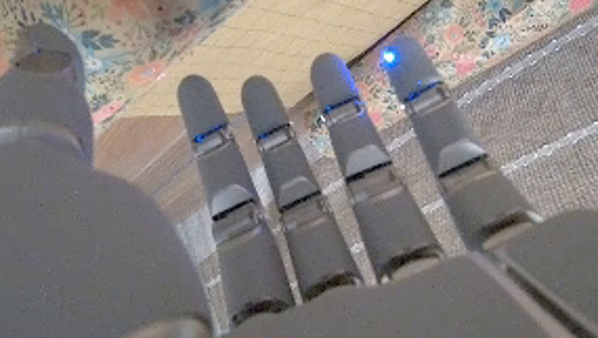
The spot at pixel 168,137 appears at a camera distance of 57.2 centimetres.
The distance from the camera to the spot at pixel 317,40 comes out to 51.7 centimetres.
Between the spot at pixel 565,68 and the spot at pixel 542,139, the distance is 8.7 centimetres.
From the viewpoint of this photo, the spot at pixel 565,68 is 63.6 centimetres away.
